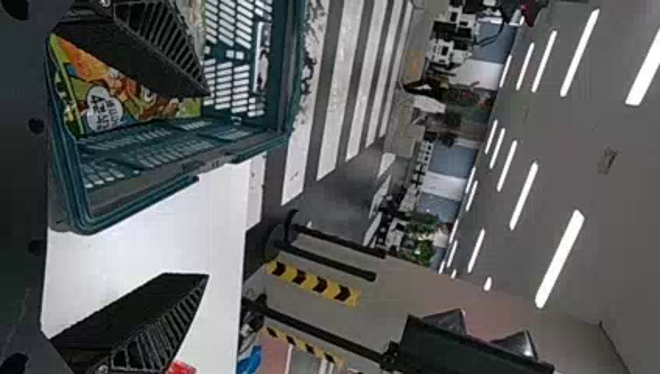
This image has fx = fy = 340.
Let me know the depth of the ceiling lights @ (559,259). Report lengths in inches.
148.6 inches.

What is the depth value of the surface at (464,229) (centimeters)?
1165.4 centimeters.

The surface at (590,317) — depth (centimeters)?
289.4 centimeters.

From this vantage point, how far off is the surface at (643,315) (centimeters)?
231.2 centimeters.

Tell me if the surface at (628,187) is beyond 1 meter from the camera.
Yes.

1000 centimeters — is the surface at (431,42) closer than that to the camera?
Yes.

